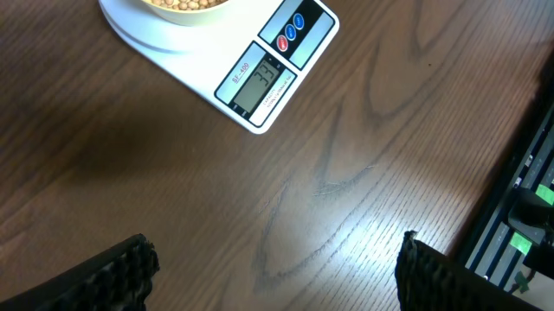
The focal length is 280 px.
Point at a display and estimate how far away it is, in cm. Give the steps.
Location: (266, 72)
Opposite edges: (241, 107), (271, 66)
Size in the image = √((271 − 241)² + (107 − 66)²) = 51 px
Actual size ≈ 5.1 cm
Distance = focal length × actual size / size in the image = 280 × 5.1 / 51 = 28.0 cm
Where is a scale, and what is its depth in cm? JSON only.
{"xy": [243, 59], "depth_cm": 27.1}
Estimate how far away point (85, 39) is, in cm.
27.3
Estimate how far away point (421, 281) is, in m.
0.090
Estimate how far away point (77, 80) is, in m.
0.270
